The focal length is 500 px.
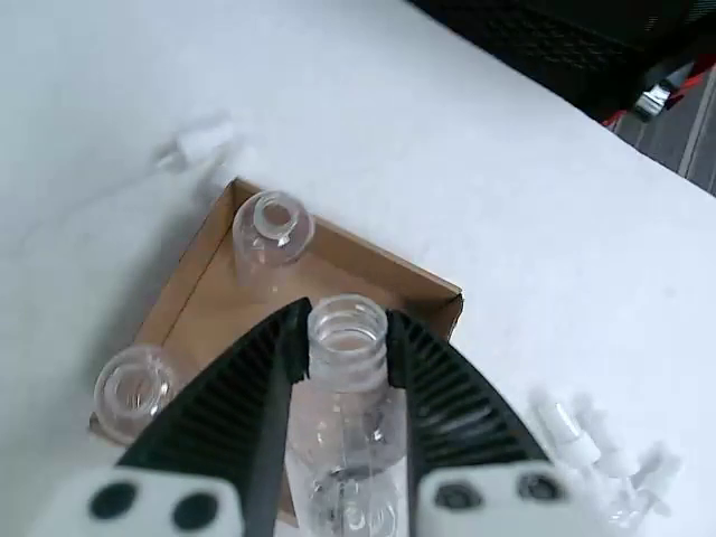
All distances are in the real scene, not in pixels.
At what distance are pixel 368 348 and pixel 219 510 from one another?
0.063 meters

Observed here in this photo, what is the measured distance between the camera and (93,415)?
0.294 metres

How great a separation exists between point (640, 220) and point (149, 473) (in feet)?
1.477

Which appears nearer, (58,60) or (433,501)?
(433,501)

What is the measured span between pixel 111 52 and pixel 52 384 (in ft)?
0.758

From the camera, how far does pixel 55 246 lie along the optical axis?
0.319 m

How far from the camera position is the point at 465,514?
0.072m

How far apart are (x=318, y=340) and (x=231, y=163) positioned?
0.262 m

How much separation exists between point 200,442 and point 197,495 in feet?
0.051

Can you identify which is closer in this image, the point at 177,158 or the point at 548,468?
the point at 548,468

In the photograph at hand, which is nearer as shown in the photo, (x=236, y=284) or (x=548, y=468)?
(x=548, y=468)

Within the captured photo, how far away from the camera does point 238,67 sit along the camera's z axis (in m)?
0.380

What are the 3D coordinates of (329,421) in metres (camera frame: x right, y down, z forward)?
(-0.010, 0.041, 0.136)

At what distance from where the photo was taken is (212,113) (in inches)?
14.43

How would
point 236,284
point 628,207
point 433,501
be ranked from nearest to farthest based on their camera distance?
point 433,501, point 236,284, point 628,207

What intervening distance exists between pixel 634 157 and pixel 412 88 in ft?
0.688

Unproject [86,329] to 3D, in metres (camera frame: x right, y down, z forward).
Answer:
(-0.173, 0.037, 0.311)

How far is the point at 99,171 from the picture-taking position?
338mm

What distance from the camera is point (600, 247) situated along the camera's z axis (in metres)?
0.417

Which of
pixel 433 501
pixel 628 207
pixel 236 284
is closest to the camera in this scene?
pixel 433 501

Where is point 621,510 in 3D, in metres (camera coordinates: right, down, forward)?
(0.179, 0.171, 0.357)

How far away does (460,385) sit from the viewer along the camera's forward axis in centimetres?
10.6

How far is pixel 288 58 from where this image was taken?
1.286ft
